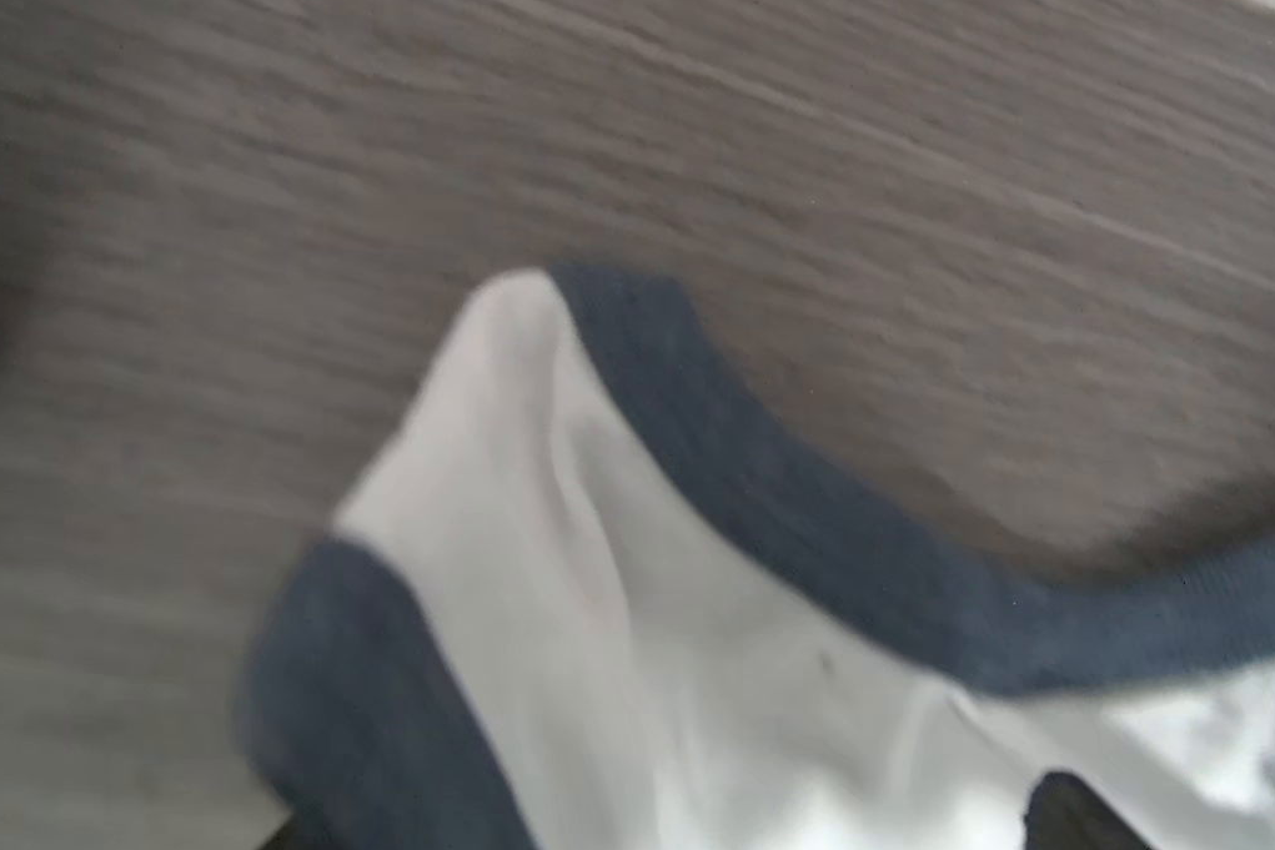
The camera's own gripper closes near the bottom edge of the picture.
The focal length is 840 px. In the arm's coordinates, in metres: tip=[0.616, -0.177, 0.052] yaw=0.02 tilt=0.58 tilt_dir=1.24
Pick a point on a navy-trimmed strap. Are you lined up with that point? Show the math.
Navy-trimmed strap: at (1025, 637)
Where the gripper would land: (644, 778)
Gap right in the picture ≈ 0.059 m
Gap up in the picture ≈ 0.014 m
Picture right, in the arm's axes = (cos(yaw), sin(yaw)) = (cos(0.02), sin(0.02)) = (1.000, 0.020)
Picture up, in the arm's axes = (-sin(yaw), cos(yaw)) = (-0.020, 1.000)
Move = gap right × picture right + gap up × picture up = 0.059 × (1.000, 0.020) + 0.014 × (-0.020, 1.000) = (0.059, 0.015) m
New position = tip + move = (0.616, -0.177) + (0.059, 0.015) = (0.675, -0.162) m
Length of the move = √(0.059² + 0.015²) = 0.061 m
Lined up (within 0.02 m)? 0.061 ≥ 0.02, so no
